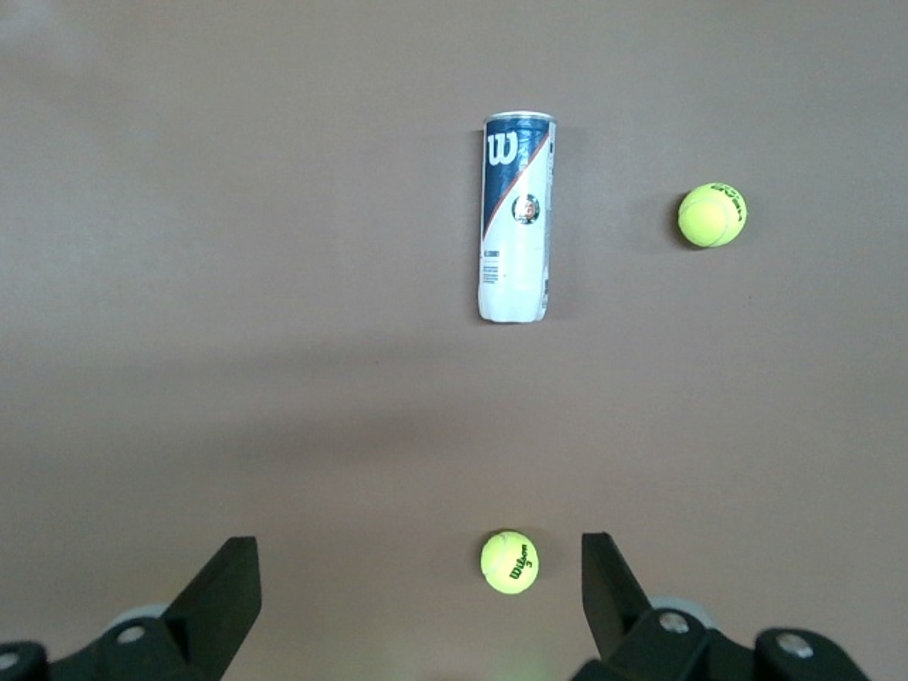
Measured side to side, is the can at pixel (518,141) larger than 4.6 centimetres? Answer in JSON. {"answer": true}
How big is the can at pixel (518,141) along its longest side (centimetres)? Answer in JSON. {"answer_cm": 20.9}
